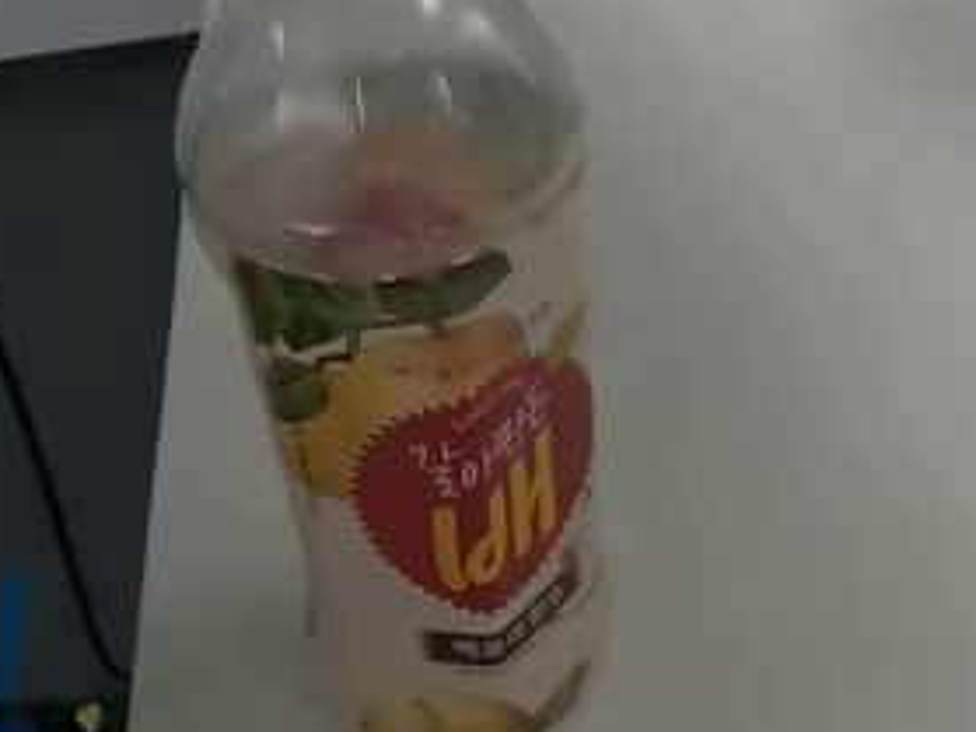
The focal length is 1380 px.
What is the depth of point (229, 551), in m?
0.348
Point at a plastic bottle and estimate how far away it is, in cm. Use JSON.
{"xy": [407, 334], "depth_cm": 21.5}
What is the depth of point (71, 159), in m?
1.863
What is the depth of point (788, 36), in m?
0.533
